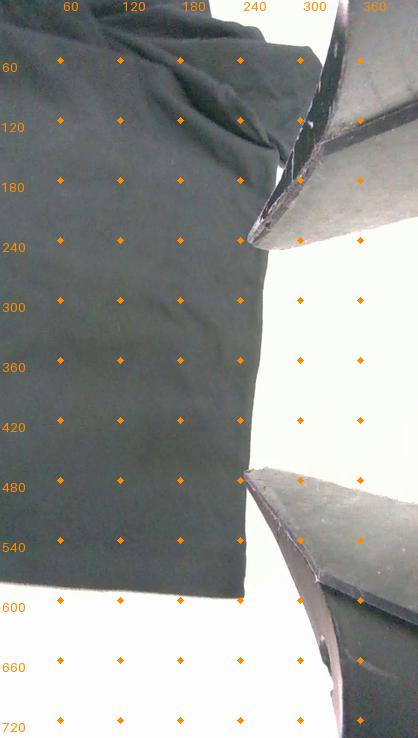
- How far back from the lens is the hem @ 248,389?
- About 0.251 m.
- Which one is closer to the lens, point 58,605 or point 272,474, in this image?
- Point 272,474, by the look of it.
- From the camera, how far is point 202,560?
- It's 0.204 m away.
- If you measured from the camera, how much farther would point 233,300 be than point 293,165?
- It's 0.180 m farther away.
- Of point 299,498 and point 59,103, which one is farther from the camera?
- The more distant is point 59,103.
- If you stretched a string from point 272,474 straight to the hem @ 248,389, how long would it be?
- Straight line: 0.110 m.
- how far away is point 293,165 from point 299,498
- Around 0.096 m.
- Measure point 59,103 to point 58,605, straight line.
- My estimate is 0.366 m.
